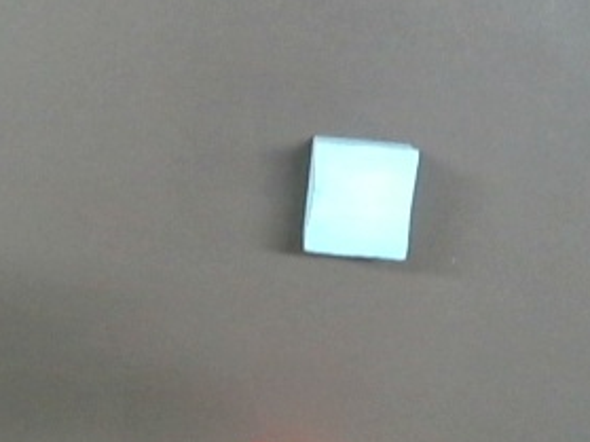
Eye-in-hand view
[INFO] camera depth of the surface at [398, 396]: 54 centimetres.
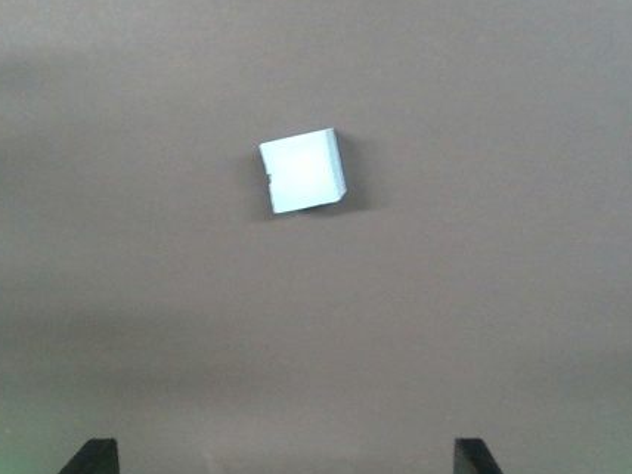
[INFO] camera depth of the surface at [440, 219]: 55 centimetres.
